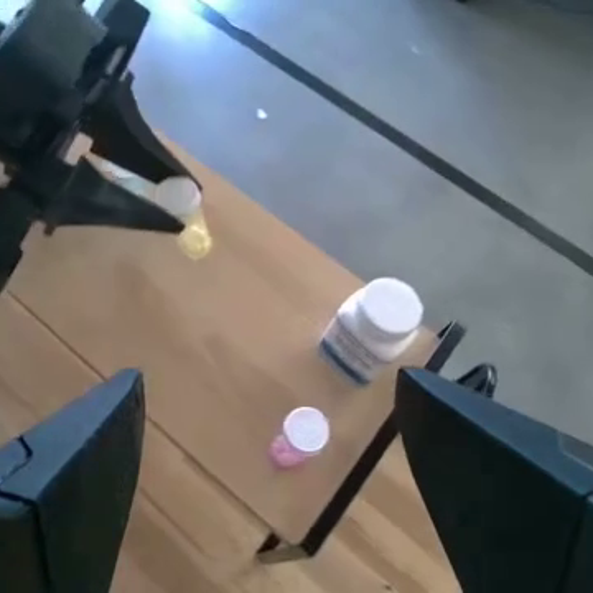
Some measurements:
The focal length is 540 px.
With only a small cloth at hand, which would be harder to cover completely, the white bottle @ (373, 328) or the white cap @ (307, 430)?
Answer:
the white bottle
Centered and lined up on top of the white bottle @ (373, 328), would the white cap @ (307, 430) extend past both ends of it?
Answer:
no
